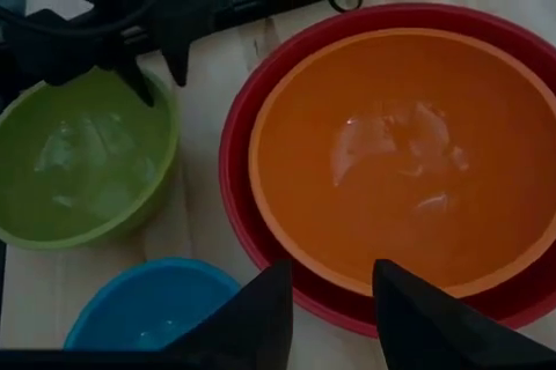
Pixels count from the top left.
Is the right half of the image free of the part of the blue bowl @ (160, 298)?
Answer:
Yes.
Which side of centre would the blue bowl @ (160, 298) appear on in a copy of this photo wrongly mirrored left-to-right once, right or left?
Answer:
Right.
